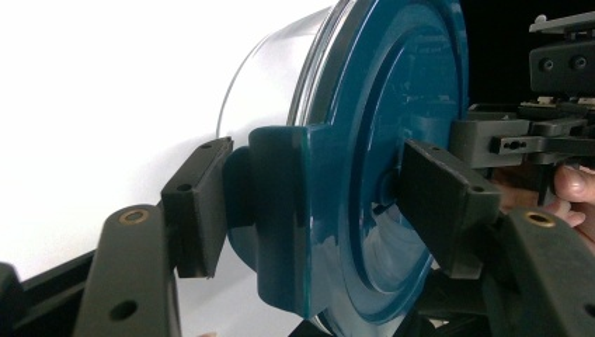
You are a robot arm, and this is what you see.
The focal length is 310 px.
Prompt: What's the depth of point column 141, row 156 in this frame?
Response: 0.157 m

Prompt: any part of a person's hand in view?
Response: Yes, at the right edge

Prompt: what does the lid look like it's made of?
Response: Glossy plastic

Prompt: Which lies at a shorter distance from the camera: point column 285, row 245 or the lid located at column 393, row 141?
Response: point column 285, row 245

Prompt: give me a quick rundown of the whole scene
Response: Dark gripper jaws are positioned around a clear round container with a teal-blue lid, with a clip on its rim facing the camera. The background is plain white on the left and black at the upper right. More dark mechanical parts and some fingers show on the right.

